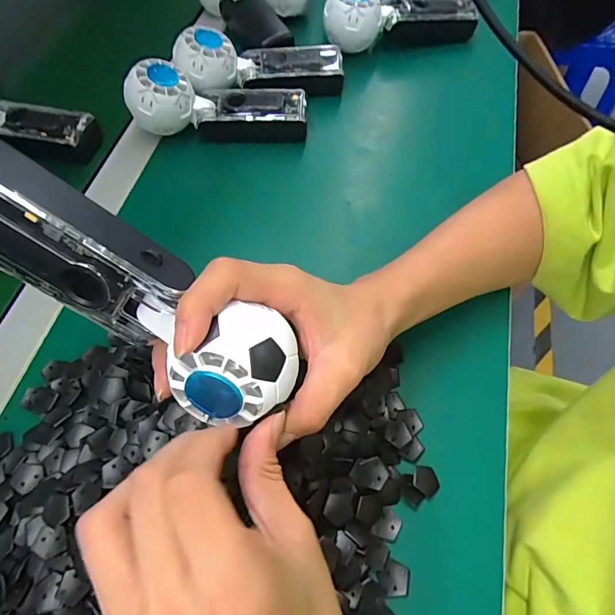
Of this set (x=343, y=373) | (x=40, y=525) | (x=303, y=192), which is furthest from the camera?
(x=303, y=192)

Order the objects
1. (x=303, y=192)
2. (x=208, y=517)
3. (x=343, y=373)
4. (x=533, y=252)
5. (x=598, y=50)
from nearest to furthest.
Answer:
(x=208, y=517) < (x=343, y=373) < (x=533, y=252) < (x=303, y=192) < (x=598, y=50)

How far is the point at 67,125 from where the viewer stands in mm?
421

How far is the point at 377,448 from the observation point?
0.286 m

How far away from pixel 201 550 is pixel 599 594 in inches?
12.71

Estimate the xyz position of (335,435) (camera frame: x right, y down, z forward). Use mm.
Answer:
(19, 85, 287)

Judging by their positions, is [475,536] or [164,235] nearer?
[475,536]

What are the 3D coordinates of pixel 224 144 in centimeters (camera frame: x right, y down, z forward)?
(-8.3, -16.2, 43.3)

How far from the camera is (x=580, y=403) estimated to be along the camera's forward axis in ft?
1.132

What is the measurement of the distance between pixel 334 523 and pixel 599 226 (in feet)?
0.910

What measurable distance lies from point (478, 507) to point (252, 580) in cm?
25.0

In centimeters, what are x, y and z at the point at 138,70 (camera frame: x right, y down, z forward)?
(-15.2, -21.3, 39.1)

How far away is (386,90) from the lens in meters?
0.474

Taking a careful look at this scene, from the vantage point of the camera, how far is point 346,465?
0.277 m

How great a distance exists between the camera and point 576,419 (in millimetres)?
350

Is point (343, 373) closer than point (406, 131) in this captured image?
Yes

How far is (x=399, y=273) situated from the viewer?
10.81 inches

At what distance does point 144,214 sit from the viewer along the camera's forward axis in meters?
0.427

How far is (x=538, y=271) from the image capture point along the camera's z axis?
333 millimetres

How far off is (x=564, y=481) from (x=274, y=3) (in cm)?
58.0

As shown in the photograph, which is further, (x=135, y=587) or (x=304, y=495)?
(x=304, y=495)

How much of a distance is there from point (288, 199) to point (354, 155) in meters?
0.080

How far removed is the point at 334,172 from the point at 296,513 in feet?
1.010
